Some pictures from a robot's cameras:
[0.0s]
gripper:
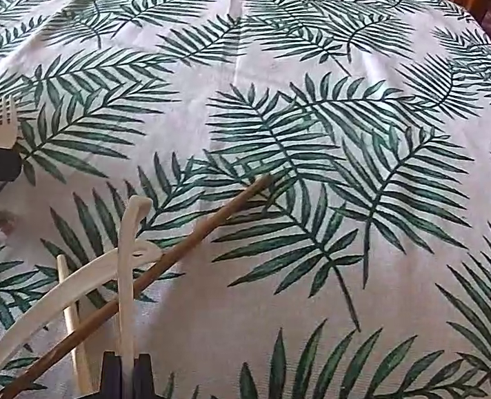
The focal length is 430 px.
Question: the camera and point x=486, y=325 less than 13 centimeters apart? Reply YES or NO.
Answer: NO

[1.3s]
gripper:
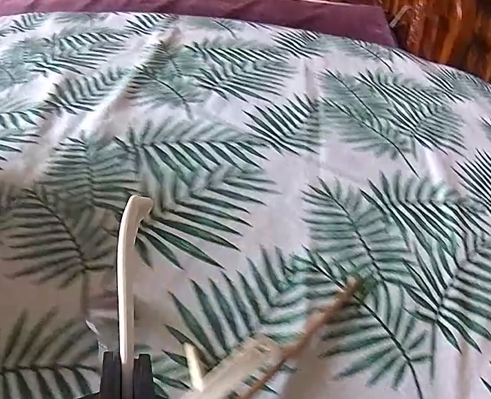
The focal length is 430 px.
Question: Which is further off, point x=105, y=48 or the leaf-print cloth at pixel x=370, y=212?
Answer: point x=105, y=48

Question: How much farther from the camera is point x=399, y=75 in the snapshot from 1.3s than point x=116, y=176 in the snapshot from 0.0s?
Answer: 28 centimeters

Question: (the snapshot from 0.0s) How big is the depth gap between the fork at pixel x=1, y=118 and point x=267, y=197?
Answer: 4 centimeters

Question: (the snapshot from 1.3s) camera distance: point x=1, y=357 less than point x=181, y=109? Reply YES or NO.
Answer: YES

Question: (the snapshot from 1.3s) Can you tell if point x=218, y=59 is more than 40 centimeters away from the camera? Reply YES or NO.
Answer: YES

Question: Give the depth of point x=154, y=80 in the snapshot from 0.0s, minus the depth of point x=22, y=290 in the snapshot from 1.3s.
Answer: 7 centimeters

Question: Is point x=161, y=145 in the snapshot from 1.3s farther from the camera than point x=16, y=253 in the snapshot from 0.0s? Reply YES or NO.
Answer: YES

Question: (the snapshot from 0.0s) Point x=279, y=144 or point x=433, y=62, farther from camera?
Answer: point x=433, y=62

